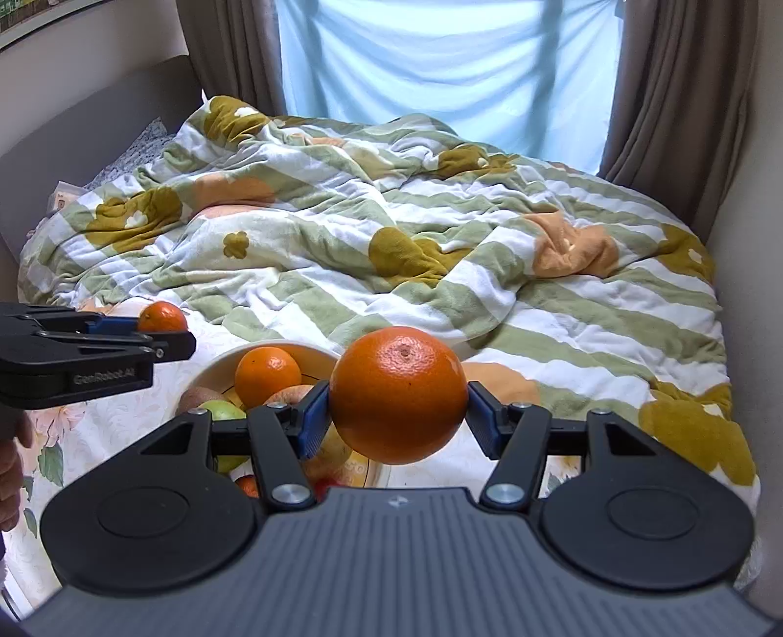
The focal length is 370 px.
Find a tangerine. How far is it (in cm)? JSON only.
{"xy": [398, 388], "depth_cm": 11.1}
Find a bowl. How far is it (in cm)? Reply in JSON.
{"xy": [316, 363], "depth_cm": 30.3}
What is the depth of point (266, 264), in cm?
70.5
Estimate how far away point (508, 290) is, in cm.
62.2
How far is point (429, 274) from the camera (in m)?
0.620
